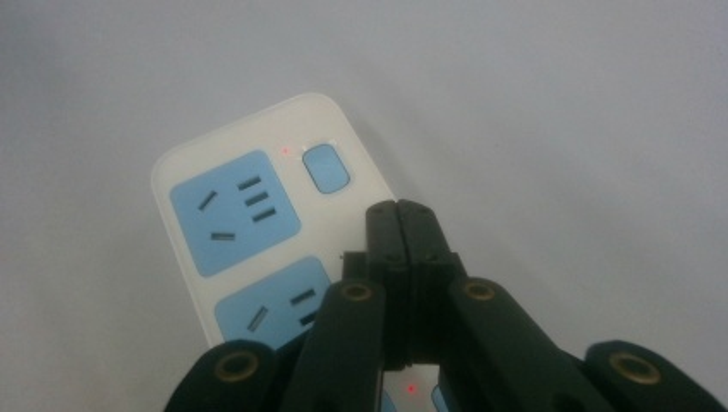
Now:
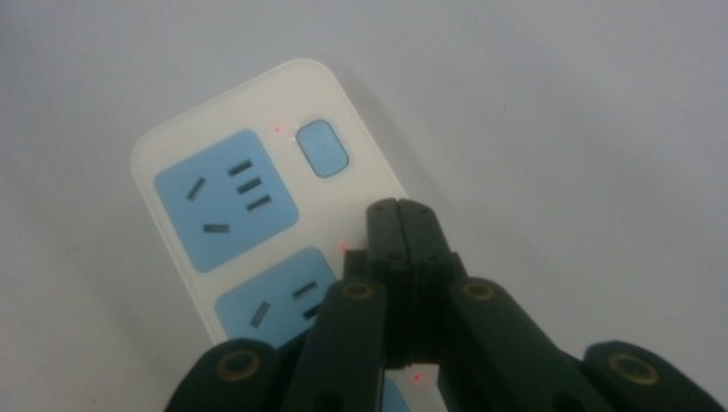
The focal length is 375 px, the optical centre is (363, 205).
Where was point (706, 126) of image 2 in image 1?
[687, 165]
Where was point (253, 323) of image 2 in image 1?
[250, 327]
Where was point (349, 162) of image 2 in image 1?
[350, 180]
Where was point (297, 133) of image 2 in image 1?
[304, 154]
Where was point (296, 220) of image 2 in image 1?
[298, 231]
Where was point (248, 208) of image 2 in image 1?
[254, 219]
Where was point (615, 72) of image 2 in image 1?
[597, 117]
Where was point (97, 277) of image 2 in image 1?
[103, 290]
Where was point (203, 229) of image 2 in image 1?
[210, 237]
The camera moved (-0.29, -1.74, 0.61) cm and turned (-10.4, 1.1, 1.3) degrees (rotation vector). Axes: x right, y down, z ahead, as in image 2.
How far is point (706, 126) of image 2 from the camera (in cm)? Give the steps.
In image 1: (687, 165)
Lens distortion: small
Corrected for the turn = (687, 165) rotated by (10.4, -1.1, -1.3) degrees = (685, 88)
Parallax in y = 88 − 126 = -38 px
Pixels from centre = 88 − 205 = -117 px
Depth = (focal length × move down − pixels from centre × move ahead) ÷ parallax = (375 × (-1.74) − (-117) × 0.61) ÷ (-38) = (-652.5 − (-71.37)) ÷ (-38) = -581.13 ÷ (-38) = 15.3 cm
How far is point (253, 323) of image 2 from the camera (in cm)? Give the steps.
In image 1: (250, 327)
Lens distortion: small
Corrected for the turn = (250, 327) rotated by (10.4, -1.1, -1.3) degrees = (249, 258)
Parallax in y = 258 − 323 = -65 px
Pixels from centre = 258 − 205 = 53 px
Depth = (focal length × move down − pixels from centre × move ahead) ÷ parallax = (375 × (-1.74) − 53 × 0.61) ÷ (-65) = (-652.5 − 32.33) ÷ (-65) = -684.83 ÷ (-65) = 10.5 cm
